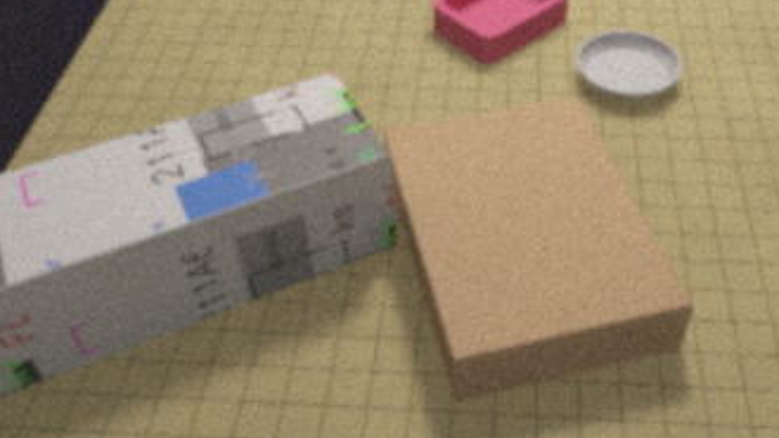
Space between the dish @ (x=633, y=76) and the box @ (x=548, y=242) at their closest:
0.039m
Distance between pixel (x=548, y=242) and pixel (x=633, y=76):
0.188m
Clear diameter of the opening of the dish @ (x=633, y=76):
0.064m
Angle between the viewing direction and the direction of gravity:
43°
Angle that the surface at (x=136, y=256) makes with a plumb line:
1°
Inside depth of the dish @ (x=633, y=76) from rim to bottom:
0.011m
